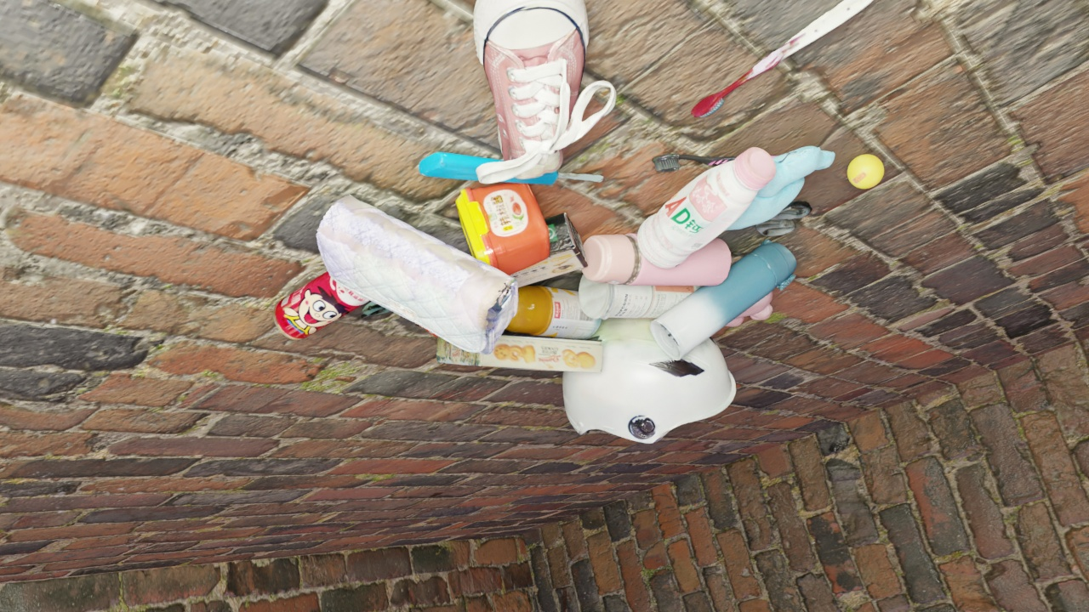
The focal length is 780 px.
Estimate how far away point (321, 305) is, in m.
0.869
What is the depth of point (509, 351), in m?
1.078
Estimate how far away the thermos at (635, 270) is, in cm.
99.9
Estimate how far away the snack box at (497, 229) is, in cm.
80.8
